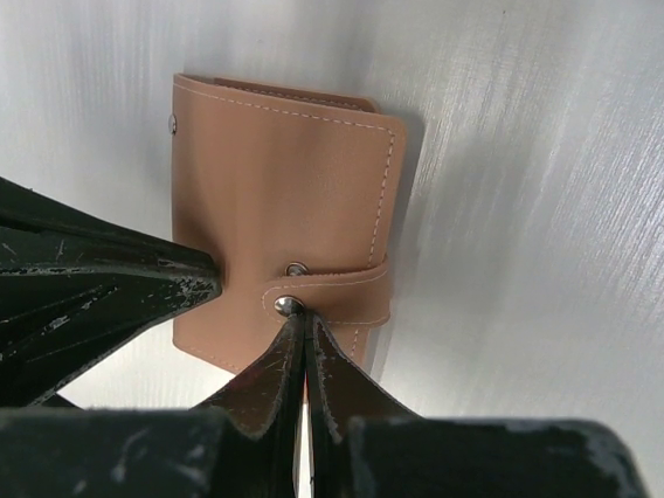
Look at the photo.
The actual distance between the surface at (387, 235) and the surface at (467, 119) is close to 3.8 cm.
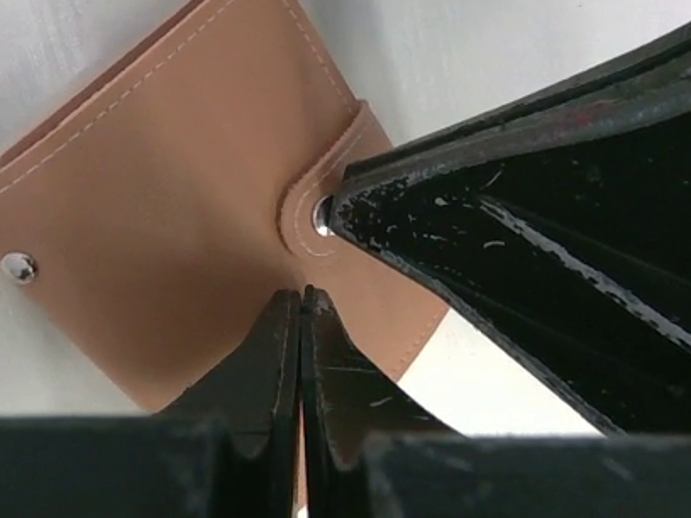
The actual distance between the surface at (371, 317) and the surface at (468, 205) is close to 6.2 cm.
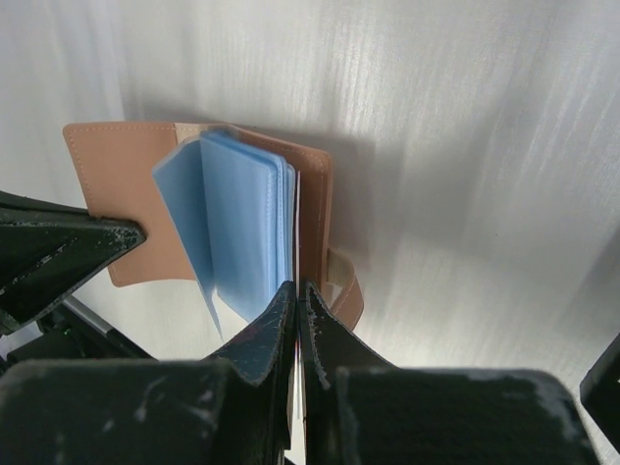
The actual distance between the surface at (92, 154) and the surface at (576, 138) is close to 21.5 cm.
